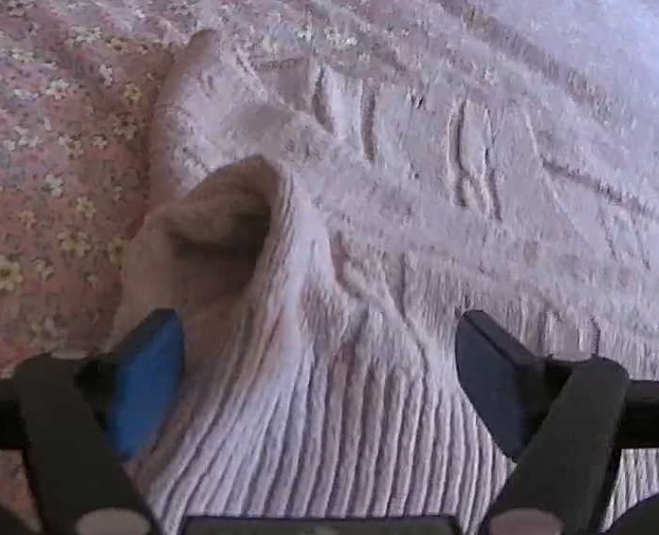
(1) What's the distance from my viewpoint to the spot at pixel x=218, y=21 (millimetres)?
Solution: 346 mm
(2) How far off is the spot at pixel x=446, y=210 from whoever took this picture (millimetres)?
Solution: 297 mm
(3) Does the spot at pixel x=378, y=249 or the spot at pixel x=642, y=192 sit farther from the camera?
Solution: the spot at pixel x=642, y=192
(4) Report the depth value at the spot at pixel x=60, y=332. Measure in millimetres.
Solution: 197 mm
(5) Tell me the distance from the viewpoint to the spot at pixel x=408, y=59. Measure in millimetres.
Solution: 396 mm
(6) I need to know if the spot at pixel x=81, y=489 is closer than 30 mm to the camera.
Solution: no
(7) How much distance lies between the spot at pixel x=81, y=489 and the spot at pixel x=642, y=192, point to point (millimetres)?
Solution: 403 mm
